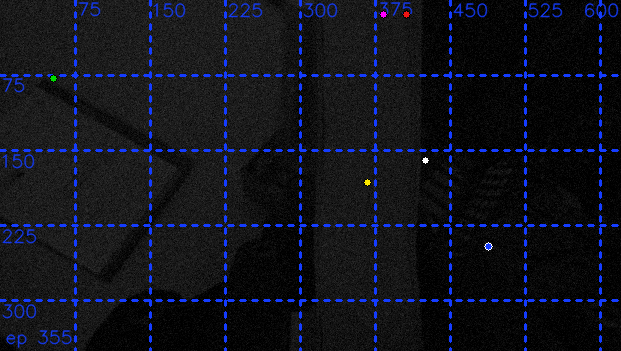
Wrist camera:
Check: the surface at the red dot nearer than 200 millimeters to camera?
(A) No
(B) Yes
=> B
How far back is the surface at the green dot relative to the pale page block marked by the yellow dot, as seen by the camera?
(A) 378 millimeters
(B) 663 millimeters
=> A
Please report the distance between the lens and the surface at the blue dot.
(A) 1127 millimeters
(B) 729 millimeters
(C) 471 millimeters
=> A
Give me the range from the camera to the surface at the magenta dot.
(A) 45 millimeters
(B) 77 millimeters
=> B
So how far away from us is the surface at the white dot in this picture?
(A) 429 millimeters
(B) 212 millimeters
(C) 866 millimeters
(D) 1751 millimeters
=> A
